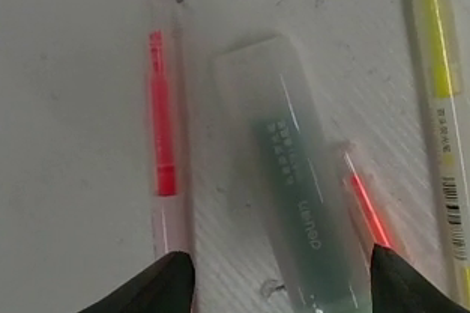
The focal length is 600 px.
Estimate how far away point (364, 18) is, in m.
0.16
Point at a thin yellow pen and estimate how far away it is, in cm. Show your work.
Pixel: (434, 23)
Opposite edges: (428, 104), (466, 98)
Size in pixels = sqrt((466 - 428)^2 + (104 - 98)^2) = 38 px
Actual size ≈ 1.0 cm
Distance from the camera = focal length * actual size / size in pixels = 600 * 1.0 / 38 = 15.8 cm
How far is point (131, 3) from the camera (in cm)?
16.1
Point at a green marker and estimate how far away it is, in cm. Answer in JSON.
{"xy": [263, 88], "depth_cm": 16.4}
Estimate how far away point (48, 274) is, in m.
0.18
